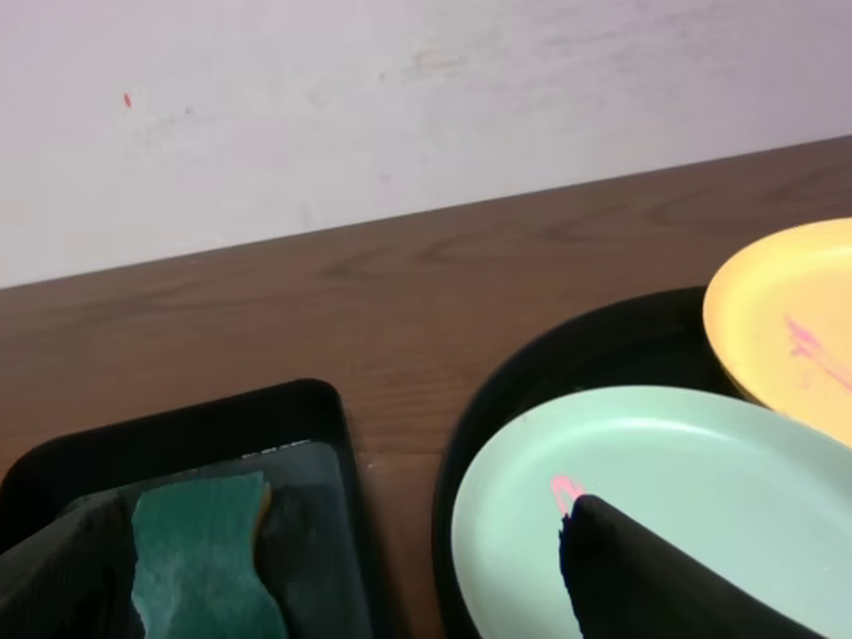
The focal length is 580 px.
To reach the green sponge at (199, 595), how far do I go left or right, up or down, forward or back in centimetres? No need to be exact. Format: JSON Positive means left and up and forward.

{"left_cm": 6, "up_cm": -14, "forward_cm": 9}

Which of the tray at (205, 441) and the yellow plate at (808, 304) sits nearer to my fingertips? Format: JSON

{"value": "tray"}

